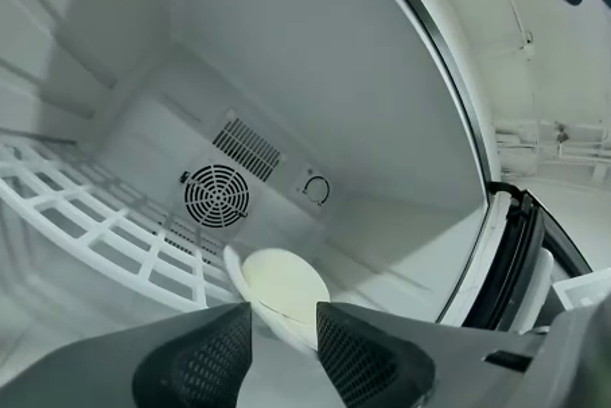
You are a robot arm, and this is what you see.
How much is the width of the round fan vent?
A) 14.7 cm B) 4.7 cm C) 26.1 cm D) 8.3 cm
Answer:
D) 8.3 cm
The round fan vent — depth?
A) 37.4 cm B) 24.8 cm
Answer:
B) 24.8 cm
